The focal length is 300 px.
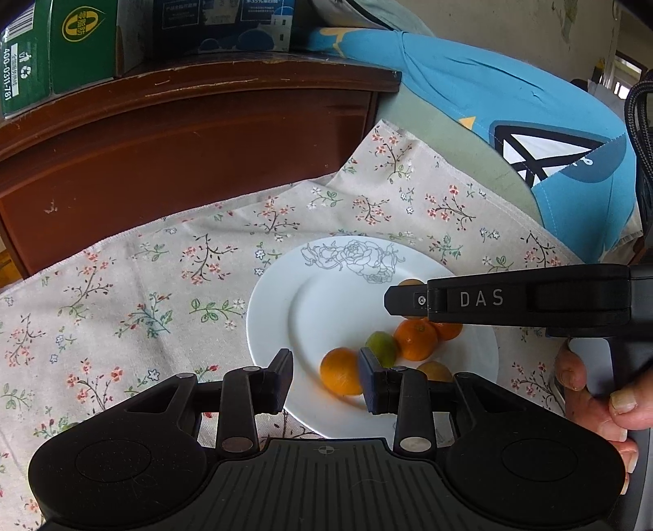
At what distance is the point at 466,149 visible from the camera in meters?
0.273

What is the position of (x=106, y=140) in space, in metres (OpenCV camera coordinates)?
(-0.189, -0.120, 0.189)

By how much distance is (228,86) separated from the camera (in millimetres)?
213

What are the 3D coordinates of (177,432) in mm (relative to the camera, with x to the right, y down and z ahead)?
(-36, 36, 60)

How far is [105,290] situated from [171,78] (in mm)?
188

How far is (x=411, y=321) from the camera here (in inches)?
8.41

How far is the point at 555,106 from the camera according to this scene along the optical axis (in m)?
0.176

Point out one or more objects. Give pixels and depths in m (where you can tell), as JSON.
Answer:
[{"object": "green fruit", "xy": [382, 348]}, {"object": "flowered cloth", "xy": [122, 294], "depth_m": 0.221}, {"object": "dark wooden cabinet", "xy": [184, 155], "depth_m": 0.249}, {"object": "brownish fruit", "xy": [435, 371], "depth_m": 0.185}, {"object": "blue cushion", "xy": [530, 134], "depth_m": 0.209}, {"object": "white plate", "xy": [327, 294], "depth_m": 0.252}]

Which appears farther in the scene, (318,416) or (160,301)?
(160,301)

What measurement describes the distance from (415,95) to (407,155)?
0.078 metres

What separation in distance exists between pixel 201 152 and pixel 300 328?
192mm

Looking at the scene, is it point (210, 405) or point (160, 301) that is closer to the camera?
point (210, 405)

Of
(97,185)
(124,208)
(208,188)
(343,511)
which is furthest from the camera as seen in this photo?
(208,188)

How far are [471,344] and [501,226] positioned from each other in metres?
0.123

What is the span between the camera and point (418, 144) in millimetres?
318

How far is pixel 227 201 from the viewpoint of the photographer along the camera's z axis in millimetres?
313

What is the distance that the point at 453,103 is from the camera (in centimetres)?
26.1

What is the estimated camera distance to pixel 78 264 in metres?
0.224
